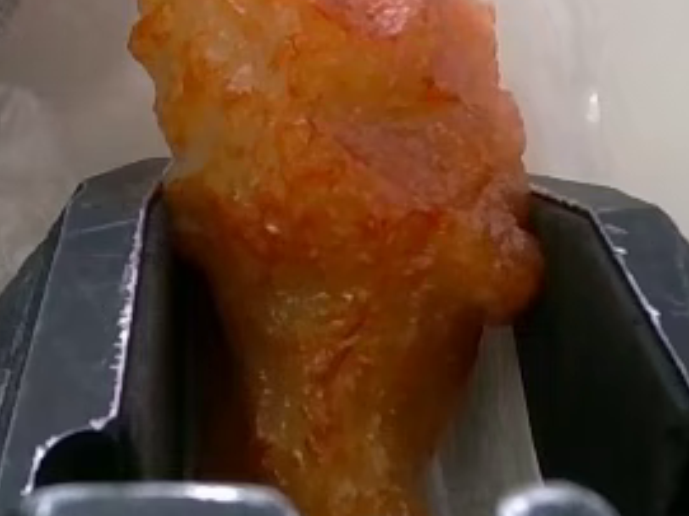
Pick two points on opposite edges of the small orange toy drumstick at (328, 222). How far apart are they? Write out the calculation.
Actual size ≈ 2.9 cm
Endpoints: (193, 259), (522, 171)
Size in the image = √((522 − 193)² + (259 − 171)²) = 341 px
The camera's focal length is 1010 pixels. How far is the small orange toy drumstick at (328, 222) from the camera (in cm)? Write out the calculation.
Distance from the camera = focal length × actual size ÷ size in the image = 1010 × 2.9 ÷ 341 = 8.6 cm
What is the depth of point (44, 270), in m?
0.076
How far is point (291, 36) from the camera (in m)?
0.083
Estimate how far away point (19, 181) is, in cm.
10.2
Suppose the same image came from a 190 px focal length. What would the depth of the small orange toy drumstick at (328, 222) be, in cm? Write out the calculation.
Distance from the camera = focal length × actual size ÷ size in the image = 190 × 2.9 ÷ 341 = 1.6 cm
